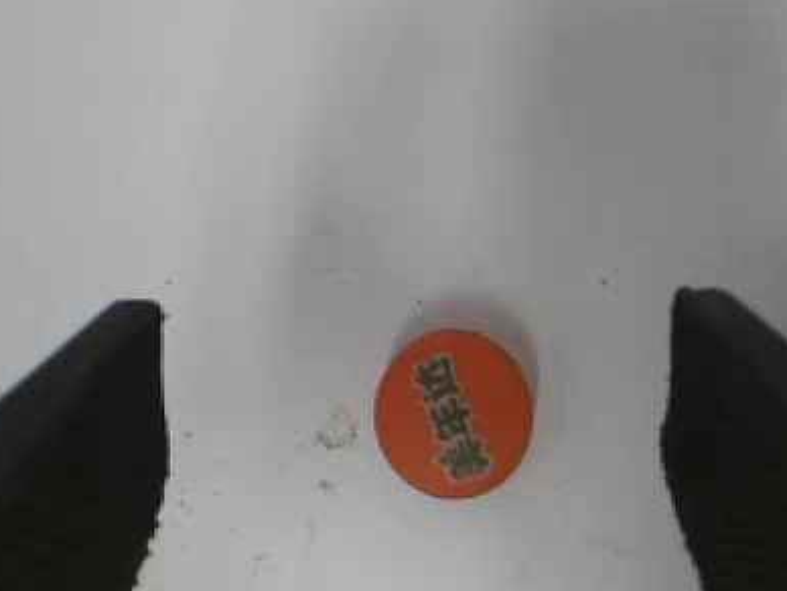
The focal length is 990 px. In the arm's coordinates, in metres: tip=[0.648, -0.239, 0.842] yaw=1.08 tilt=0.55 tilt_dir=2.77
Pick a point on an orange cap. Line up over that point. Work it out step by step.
Orange cap: pixel (453, 407)
Going straight down, the gripper lands at: (435, 348)
Error right in the picture ~ 0.002 m
Error up in the picture ~ -0.010 m
Picture right, in the arm's axes = (cos(yaw), sin(yaw)) = (cos(1.08), sin(1.08)) = (0.471, 0.882)
Picture up, in the arm's axes = (-sin(yaw), cos(yaw)) = (-0.882, 0.471)
Move = error right * picture right + error up * picture up = 0.002 * (0.471, 0.882) + (-0.010) * (-0.882, 0.471) = (0.010, -0.003) m
Goal = tip + move = (0.648, -0.239) + (0.010, -0.003) = (0.658, -0.242) m
Distance to move = sqrt(0.010**2 + (-0.003)**2) = 0.010 m
Lined up already (within 0.02 m)? 0.010 < 0.02, so yes
